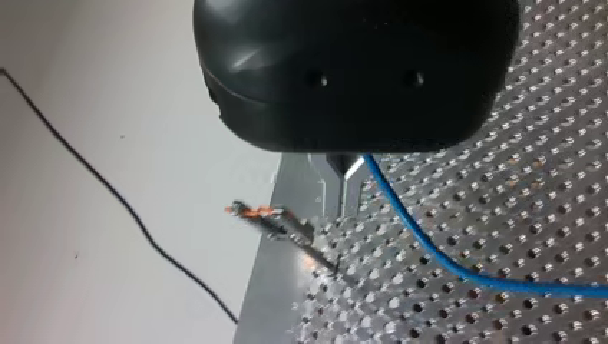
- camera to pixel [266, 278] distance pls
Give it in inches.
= 15.7
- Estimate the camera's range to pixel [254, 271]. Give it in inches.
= 15.9
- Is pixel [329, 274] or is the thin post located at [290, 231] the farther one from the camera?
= pixel [329, 274]
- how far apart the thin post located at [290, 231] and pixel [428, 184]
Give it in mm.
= 171
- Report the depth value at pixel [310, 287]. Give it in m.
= 0.384
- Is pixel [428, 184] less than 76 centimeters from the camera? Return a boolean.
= true
